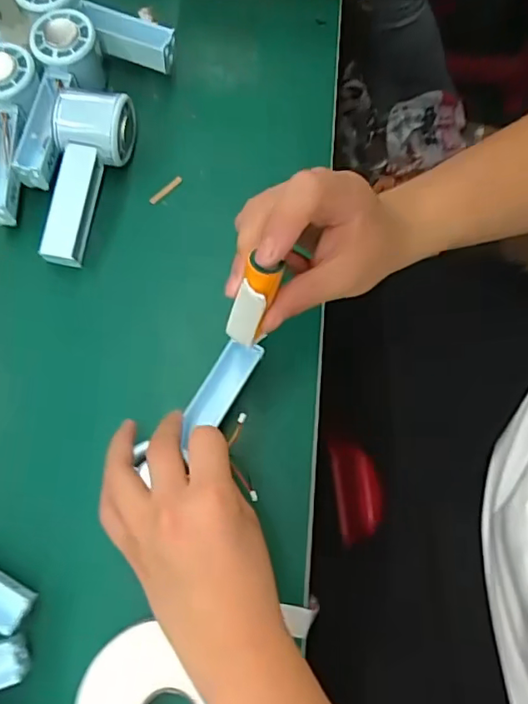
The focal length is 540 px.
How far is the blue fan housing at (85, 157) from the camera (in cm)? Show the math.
Opposite edges: (98, 93), (79, 267)
Actual size: about 14.9 cm
Size in the image = sqrt((98 - 79)^2 + (267 - 93)^2) = 175 px
Distance from the camera = focal length * actual size / size in the image = 540 * 14.9 / 175 = 46.0 cm
